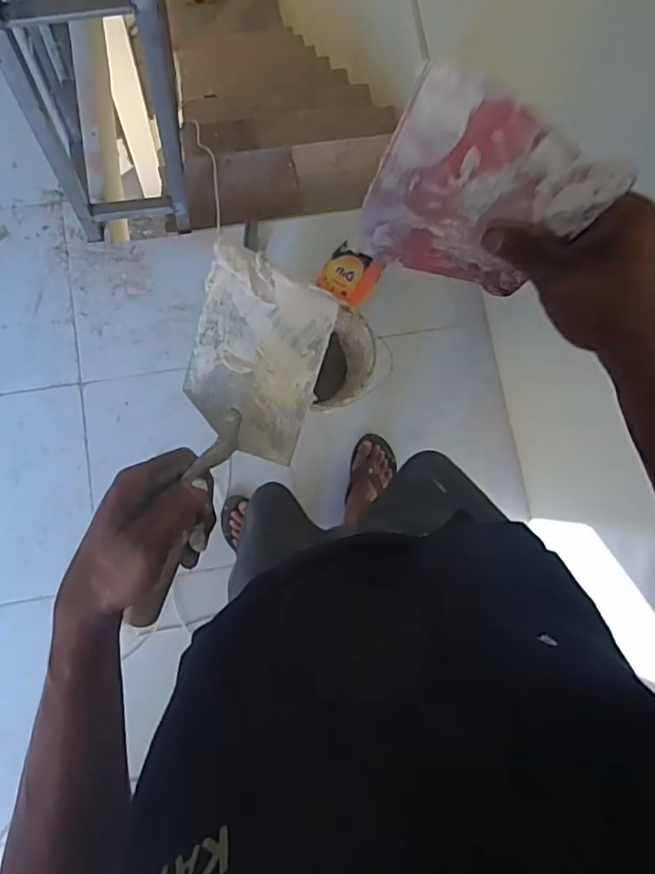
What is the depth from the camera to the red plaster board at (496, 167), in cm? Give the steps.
Edges: (416, 84), (632, 186)
Physical size across the view ≈ 15.0 cm
Apparent size = √((632 - 416)² + (186 - 84)²) = 239 px
Focal length ≈ 570 px
Distance = focal length × physical size / apparent size = 570 × 15.0 / 239 = 35.8 cm
